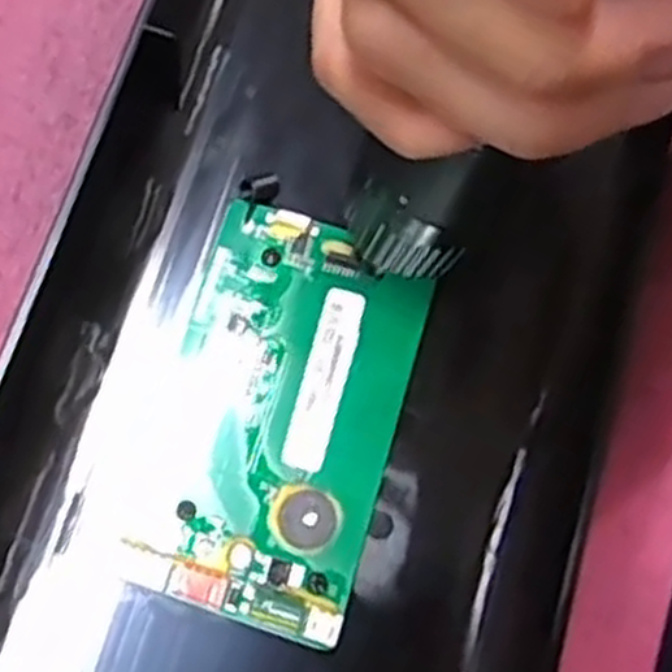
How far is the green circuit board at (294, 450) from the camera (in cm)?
26.9
